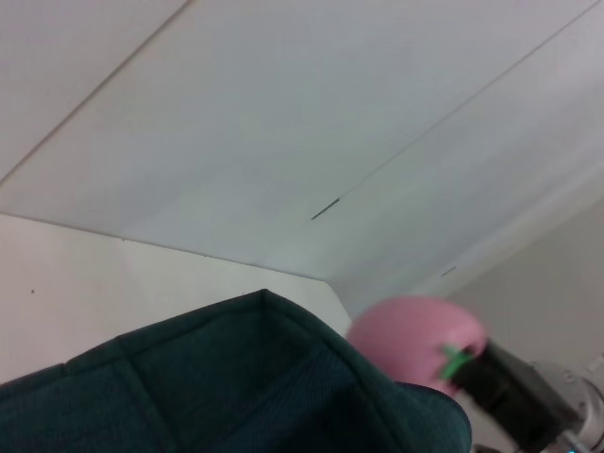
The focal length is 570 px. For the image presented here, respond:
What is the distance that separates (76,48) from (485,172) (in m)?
0.631

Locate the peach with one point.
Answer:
(410, 340)

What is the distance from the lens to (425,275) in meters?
1.175

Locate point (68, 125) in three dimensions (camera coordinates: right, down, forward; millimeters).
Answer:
(-150, -68, 382)

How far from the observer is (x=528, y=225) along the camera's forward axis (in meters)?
1.215

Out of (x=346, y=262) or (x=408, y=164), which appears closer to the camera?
(x=408, y=164)

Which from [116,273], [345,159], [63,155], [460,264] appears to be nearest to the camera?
[63,155]

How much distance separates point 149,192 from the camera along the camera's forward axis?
0.487m

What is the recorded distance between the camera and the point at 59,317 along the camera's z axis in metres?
0.403

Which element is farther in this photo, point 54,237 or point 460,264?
point 460,264

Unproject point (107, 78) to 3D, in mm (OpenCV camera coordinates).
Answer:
(-118, -94, 363)

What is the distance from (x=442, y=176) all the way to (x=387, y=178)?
11.1 cm

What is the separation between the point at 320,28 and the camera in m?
0.411

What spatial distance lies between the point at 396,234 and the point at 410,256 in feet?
0.484

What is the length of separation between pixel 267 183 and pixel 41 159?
0.223 m

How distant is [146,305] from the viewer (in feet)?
1.631

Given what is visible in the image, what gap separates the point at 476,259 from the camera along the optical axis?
1.258 m

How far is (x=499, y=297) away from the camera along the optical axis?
55.82 inches
